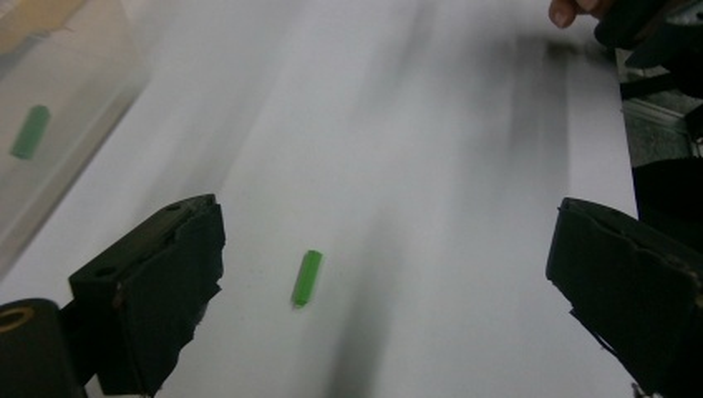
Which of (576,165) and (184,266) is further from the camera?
(576,165)

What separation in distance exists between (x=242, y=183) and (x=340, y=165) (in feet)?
0.172

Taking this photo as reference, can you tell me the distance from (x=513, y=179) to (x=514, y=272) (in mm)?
56

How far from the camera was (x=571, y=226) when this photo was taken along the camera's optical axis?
0.083 metres

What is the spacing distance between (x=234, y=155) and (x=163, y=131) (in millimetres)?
40

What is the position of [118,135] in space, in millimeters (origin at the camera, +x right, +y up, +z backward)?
(-120, 33, -184)

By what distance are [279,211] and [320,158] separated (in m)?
0.038

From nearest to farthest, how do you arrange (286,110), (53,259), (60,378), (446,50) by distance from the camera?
(60,378) → (53,259) → (286,110) → (446,50)

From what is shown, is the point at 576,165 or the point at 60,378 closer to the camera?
the point at 60,378

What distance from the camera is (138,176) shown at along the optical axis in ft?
0.579

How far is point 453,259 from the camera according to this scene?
183 millimetres

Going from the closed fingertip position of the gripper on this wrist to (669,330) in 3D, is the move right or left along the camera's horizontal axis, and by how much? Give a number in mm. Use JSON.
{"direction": "right", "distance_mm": 45}

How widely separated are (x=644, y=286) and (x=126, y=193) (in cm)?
19.4

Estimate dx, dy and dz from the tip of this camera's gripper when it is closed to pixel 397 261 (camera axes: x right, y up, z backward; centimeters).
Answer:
(1.3, -2.3, -6.5)

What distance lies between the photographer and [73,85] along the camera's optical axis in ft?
0.569

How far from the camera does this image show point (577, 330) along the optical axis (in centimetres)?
17.6

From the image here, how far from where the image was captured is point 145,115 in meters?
0.192

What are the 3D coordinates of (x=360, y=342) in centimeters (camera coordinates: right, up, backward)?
(0.4, -6.3, -15.9)

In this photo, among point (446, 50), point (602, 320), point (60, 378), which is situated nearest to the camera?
point (60, 378)

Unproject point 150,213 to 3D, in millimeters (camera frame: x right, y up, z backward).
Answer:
(-96, -6, -170)

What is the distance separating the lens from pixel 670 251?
6.5cm

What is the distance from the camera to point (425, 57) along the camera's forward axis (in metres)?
0.244

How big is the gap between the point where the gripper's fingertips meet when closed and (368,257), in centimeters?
6.6

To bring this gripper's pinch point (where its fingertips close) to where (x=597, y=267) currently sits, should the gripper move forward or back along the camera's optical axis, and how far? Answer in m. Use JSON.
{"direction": "back", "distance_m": 0.037}

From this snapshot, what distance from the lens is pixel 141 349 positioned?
0.063 m

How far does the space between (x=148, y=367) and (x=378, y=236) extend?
12.9 centimetres

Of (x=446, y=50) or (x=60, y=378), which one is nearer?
(x=60, y=378)
